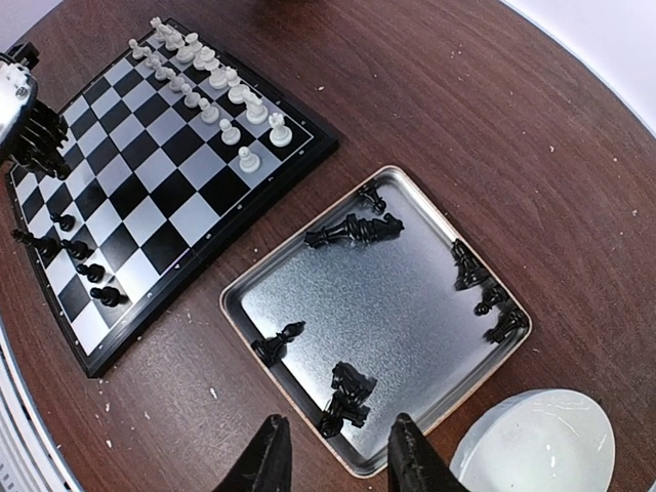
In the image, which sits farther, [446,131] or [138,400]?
[446,131]

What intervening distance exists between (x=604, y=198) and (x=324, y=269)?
274mm

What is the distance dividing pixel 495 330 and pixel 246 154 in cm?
22.2

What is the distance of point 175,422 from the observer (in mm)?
224

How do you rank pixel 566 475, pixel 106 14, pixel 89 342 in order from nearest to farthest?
pixel 566 475
pixel 89 342
pixel 106 14

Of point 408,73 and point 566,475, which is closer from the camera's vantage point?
point 566,475

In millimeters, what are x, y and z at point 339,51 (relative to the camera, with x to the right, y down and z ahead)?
(6, -192, 313)

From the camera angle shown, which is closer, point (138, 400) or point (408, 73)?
point (138, 400)

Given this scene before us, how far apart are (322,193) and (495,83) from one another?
8.35 inches

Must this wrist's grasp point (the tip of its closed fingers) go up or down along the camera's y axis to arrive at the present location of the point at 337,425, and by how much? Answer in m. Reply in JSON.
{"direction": "down", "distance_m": 0.070}

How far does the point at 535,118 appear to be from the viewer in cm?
28.7

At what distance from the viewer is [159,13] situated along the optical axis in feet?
1.158

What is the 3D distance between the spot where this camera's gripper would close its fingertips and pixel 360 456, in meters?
0.156

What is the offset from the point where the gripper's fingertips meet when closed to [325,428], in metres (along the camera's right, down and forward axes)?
(-0.007, 0.066, 0.113)

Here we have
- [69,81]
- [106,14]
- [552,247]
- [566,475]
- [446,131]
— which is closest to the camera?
[566,475]

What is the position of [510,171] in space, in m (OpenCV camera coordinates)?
(0.154, -0.062, 0.271)

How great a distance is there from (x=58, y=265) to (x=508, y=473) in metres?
0.407

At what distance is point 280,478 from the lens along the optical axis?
0.258ft

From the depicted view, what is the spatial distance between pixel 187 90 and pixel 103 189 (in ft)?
0.383

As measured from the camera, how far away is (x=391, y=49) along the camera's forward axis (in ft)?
1.025

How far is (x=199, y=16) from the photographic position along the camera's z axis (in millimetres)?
343

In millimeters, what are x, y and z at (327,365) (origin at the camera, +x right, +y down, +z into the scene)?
(-4, 85, 234)

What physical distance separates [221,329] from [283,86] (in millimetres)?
221

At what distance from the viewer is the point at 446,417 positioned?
0.221m

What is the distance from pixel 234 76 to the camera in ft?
0.869

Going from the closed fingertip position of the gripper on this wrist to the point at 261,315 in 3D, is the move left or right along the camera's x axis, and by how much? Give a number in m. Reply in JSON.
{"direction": "left", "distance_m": 0.053}

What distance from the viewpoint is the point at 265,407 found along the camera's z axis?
227 millimetres
